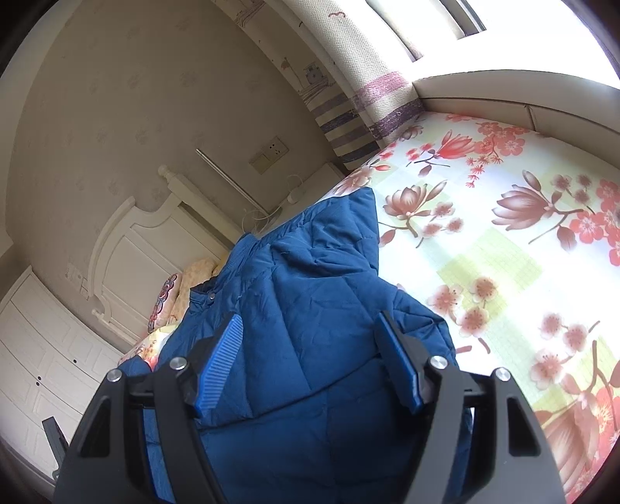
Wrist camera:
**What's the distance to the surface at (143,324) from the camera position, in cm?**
142.0 centimeters

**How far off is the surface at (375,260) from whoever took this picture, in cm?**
18.7 centimeters

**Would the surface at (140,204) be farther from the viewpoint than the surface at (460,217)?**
Yes

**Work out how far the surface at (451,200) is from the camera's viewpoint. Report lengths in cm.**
18.2 centimeters

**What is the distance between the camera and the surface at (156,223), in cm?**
105.4 centimeters

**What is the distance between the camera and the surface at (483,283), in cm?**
11.9 centimeters

